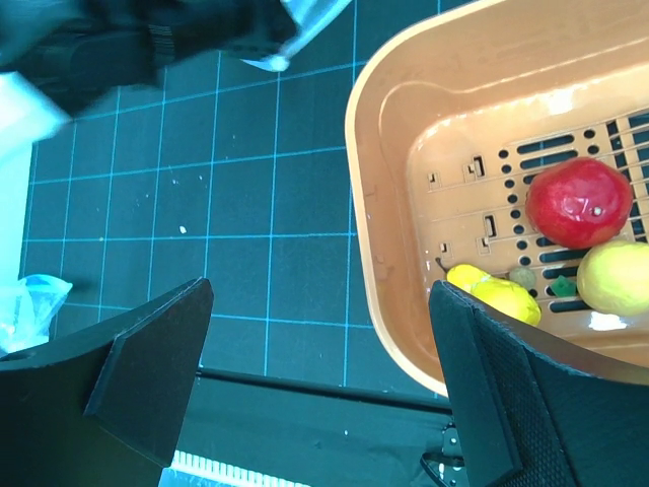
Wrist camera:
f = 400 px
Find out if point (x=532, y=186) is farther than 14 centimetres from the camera yes
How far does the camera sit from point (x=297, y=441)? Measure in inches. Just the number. 18.7
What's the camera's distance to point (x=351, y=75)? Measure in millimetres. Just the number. 500
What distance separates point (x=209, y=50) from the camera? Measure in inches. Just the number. 12.6
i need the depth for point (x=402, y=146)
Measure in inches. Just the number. 16.3
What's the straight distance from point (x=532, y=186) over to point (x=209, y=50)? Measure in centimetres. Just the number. 29.6
